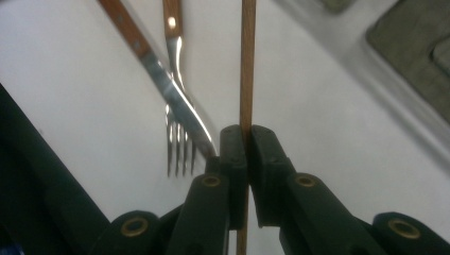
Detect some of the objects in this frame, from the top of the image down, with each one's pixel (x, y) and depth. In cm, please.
knife with wooden handle: [172, 92], 17.8 cm
fork with wooden handle: [170, 121], 17.9 cm

